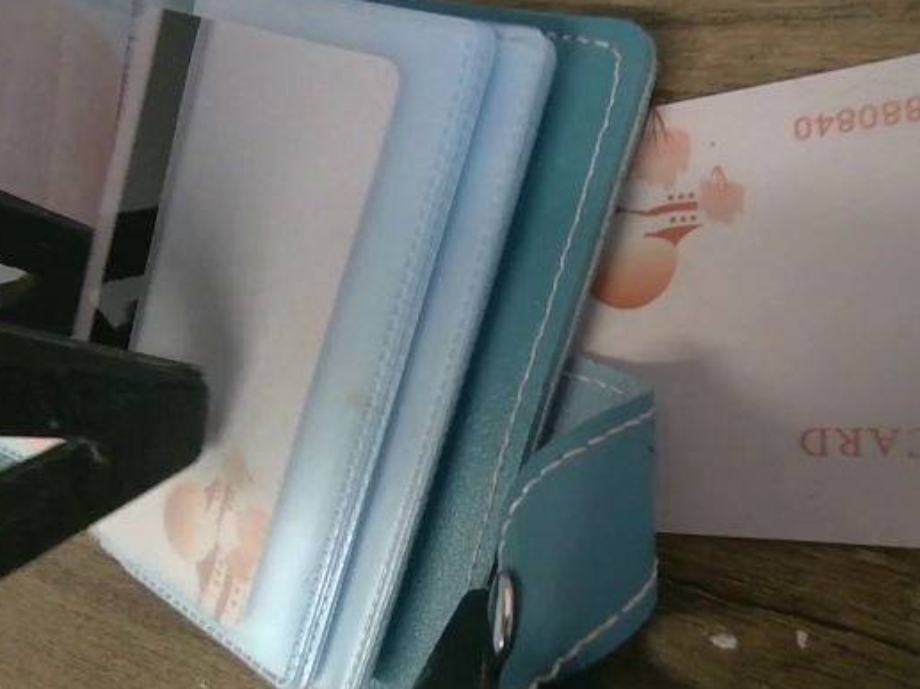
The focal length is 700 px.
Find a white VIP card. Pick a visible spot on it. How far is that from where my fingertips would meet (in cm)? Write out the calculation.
Where the fingertips would meet: at (508, 631), depth ≈ 9.5 cm
White VIP card: at (833, 278), depth ≈ 8.0 cm
Forward = object depth - fingertip depth = 8.0 - 9.5 = -1.5 cm
Right of the fingertips ≈ 3.7 cm
Down from the fingertips ≈ -4.6 cm
Straight-line distance = √(forward² + right² + down²) = √((-1.5)² + 3.7² + (-4.6)²) = 6.1 cm
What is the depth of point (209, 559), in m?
0.11
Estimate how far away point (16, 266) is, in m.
0.11
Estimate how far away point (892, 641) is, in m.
0.08
